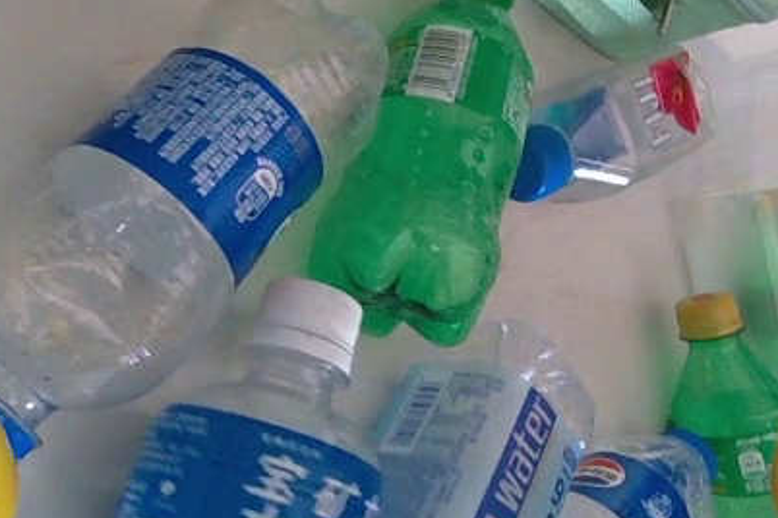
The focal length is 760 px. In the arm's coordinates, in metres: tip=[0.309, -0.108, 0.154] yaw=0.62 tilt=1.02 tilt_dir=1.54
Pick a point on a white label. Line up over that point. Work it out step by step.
White label: pixel (444, 49)
Where the gripper would land: (59, 433)
Offset right in the image ≈ 0.112 m
Offset up in the image ≈ 0.122 m
Image right, in the arm's axes = (cos(yaw), sin(yaw)) = (cos(0.62), sin(0.62)) = (0.814, 0.581)
Image up, in the arm's axes = (-sin(yaw), cos(yaw)) = (-0.581, 0.814)
Move = offset right · image right + offset up · image up = 0.112 · (0.814, 0.581) + 0.122 · (-0.581, 0.814) = (0.020, 0.164) m
New position = tip + move = (0.309, -0.108) + (0.020, 0.164) = (0.329, 0.056) m
Distance to move = √(0.020² + 0.164²) = 0.165 m
Lined up to begin with (within 0.02 m)? 0.165 ≥ 0.02, so no
